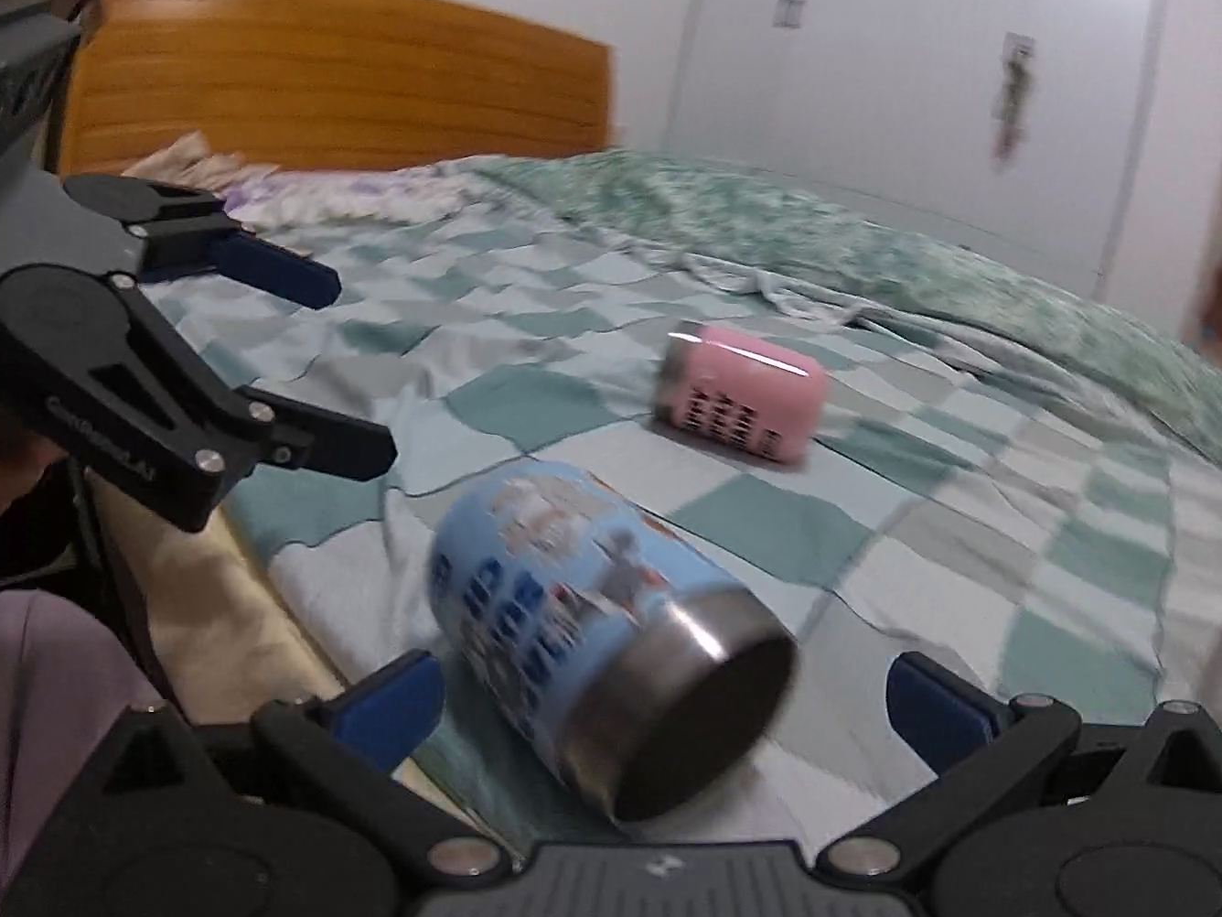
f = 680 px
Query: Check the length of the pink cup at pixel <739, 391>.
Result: ~11.6 centimetres
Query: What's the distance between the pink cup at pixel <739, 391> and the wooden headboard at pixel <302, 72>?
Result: ~148.6 centimetres
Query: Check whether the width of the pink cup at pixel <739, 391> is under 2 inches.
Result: no
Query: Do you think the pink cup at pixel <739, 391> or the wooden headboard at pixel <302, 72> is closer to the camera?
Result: the pink cup
